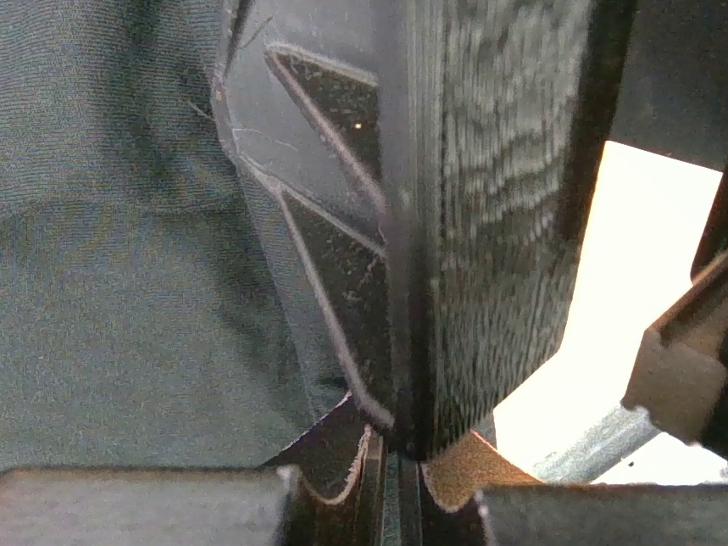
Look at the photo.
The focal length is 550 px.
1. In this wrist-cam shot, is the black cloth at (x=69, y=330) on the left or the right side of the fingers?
It's left for the black cloth at (x=69, y=330).
